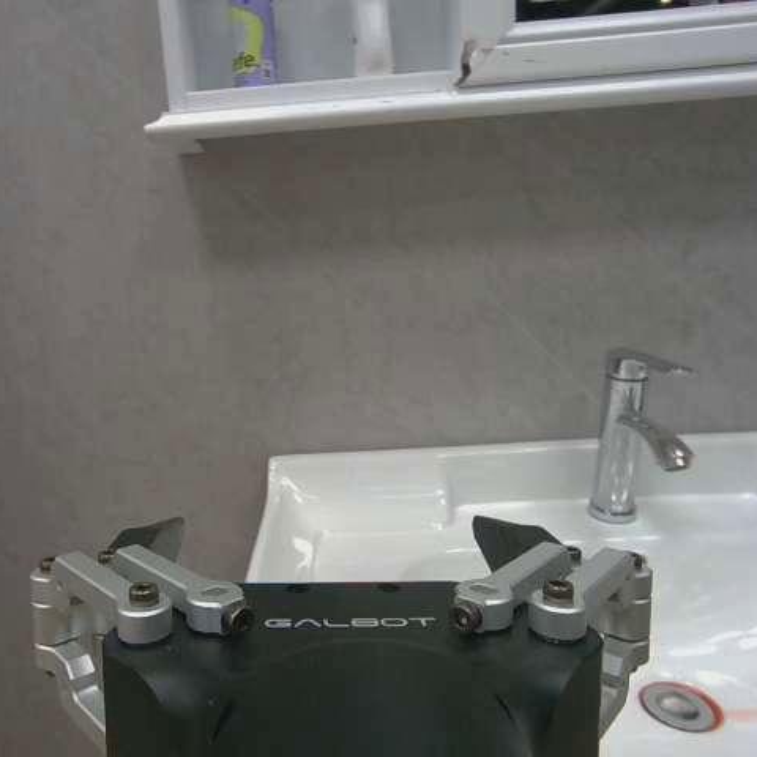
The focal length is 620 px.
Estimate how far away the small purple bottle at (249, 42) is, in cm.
60.4
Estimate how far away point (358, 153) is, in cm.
67.6
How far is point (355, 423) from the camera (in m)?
0.752
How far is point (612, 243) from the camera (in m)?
0.687
